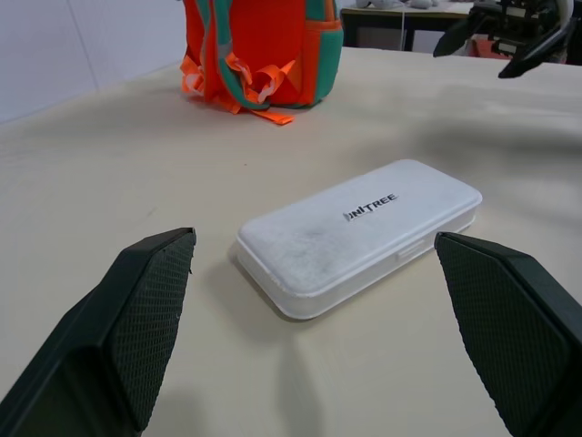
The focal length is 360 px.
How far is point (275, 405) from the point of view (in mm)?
164

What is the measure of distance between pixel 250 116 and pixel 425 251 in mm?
302

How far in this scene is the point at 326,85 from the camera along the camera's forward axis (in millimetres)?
459

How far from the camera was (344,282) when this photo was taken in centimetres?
19.2

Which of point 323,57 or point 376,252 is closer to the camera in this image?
point 376,252

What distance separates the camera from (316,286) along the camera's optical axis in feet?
0.602

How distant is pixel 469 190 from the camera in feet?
0.830

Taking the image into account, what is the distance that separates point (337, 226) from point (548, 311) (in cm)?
15.8

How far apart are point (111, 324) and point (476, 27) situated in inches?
16.37

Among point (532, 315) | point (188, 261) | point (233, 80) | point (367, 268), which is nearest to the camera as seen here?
point (532, 315)

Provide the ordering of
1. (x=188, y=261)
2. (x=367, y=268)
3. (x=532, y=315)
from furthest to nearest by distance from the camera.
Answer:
(x=367, y=268), (x=188, y=261), (x=532, y=315)

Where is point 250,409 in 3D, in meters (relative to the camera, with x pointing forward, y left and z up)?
(0.163, 0.019, -0.087)

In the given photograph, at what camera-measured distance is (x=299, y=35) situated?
16.26 inches

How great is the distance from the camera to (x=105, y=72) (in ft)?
1.968

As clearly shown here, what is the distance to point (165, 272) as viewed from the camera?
8.0 centimetres

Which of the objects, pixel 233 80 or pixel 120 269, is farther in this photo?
pixel 233 80

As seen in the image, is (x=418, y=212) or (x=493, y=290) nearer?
(x=493, y=290)

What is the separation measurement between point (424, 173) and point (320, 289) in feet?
0.459

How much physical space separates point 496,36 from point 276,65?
0.767ft

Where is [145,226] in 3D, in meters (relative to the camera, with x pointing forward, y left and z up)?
(0.271, 0.111, -0.005)

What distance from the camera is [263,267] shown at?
0.651 ft

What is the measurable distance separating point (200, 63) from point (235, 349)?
39.5cm

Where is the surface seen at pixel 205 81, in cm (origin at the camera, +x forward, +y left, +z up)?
(45.8, 10.9, 17.8)
